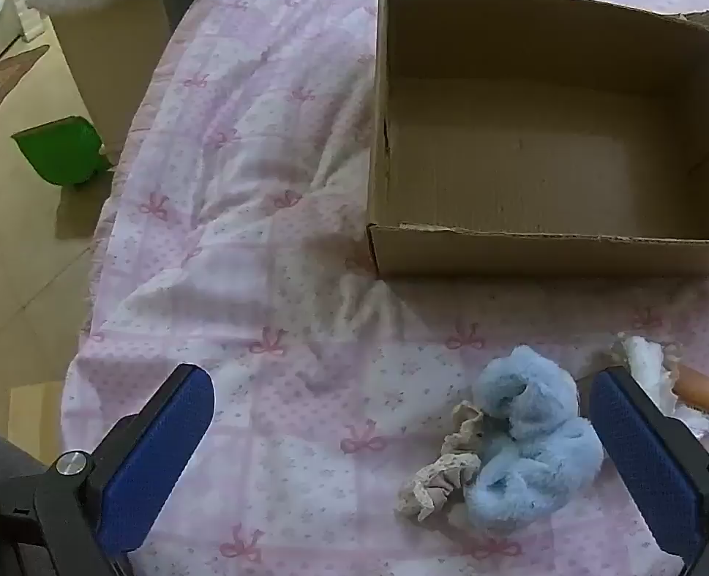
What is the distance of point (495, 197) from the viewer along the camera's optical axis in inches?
12.65

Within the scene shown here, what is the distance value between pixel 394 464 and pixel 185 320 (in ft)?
0.528

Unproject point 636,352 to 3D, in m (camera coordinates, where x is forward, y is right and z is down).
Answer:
(0.205, 0.147, 0.038)

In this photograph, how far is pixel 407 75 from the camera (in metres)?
0.350

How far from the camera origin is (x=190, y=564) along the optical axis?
0.199 meters

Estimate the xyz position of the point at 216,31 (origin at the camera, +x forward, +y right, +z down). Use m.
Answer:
(0.405, -0.154, -0.264)

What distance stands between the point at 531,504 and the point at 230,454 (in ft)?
0.527

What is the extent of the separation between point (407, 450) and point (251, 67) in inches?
14.95

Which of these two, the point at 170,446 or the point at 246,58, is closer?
the point at 170,446

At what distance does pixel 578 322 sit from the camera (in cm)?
27.4

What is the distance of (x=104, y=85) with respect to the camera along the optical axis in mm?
795

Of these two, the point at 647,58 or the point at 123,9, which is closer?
the point at 647,58

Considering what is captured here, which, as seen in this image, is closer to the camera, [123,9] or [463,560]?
[463,560]

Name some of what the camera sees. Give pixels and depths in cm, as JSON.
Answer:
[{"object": "fluffy blue toy", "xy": [527, 443], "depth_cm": 18.2}, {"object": "frilly beige scrunchie", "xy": [443, 469], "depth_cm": 18.7}, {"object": "bed", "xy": [275, 249], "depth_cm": 30.6}]

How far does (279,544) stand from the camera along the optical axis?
20.5 cm

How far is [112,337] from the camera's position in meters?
0.276

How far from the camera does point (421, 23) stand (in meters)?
0.289

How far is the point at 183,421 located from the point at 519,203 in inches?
11.38
